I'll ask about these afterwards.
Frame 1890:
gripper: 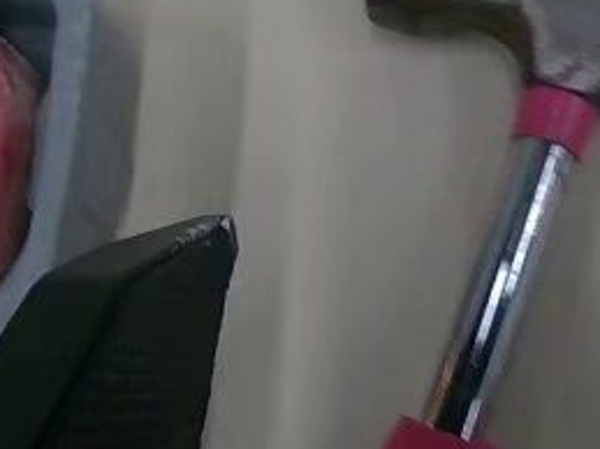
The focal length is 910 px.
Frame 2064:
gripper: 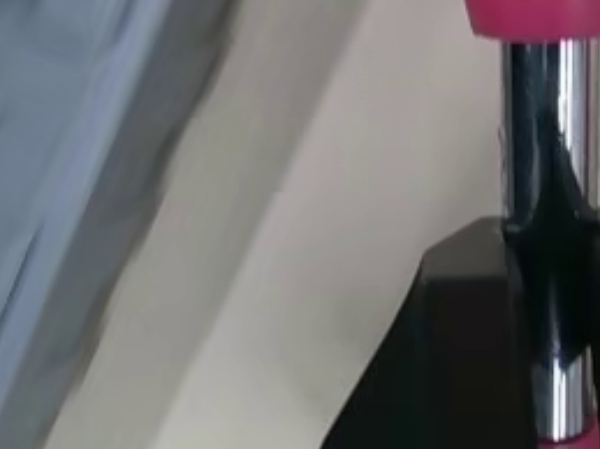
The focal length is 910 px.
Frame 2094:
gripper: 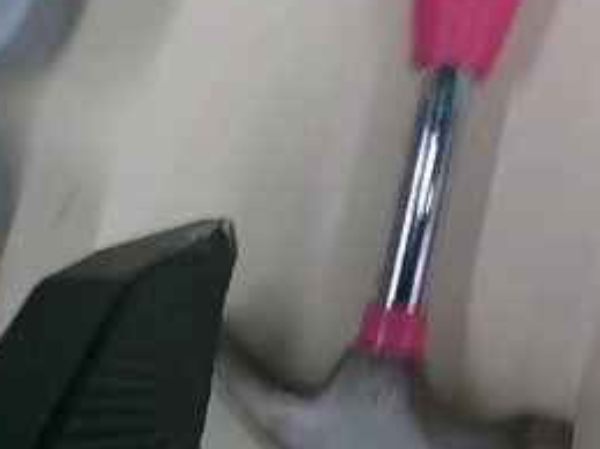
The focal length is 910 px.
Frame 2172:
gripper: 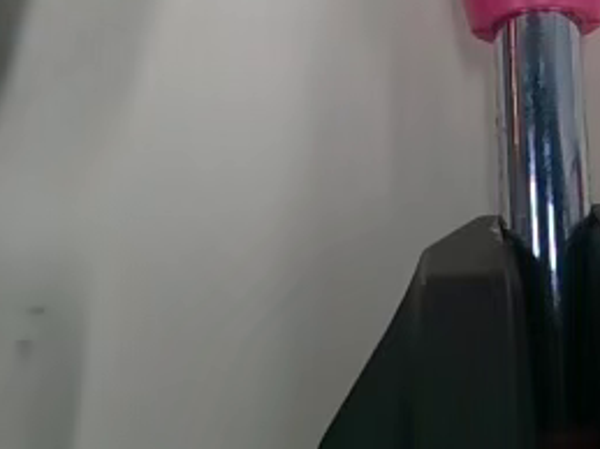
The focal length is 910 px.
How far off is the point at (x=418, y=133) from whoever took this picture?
106 mm.
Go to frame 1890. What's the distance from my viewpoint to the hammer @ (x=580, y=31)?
127 mm.
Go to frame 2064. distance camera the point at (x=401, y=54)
121 mm.
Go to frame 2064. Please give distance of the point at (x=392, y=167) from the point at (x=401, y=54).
16 mm.
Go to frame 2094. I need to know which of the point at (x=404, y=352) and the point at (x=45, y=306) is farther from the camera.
The point at (x=404, y=352).
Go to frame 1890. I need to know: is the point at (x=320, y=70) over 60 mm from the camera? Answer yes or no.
Yes.
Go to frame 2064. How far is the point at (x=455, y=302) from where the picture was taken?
74 mm.
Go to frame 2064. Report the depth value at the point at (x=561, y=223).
90 mm.
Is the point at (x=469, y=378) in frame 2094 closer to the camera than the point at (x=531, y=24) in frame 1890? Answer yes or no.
No.
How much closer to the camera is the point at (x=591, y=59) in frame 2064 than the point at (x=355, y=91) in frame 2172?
23 mm.
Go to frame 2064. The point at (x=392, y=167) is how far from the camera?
125 mm.
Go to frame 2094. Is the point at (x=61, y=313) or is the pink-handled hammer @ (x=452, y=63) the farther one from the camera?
The pink-handled hammer @ (x=452, y=63).
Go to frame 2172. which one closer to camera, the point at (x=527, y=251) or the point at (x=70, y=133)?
The point at (x=527, y=251).
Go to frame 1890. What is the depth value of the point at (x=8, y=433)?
65 mm.
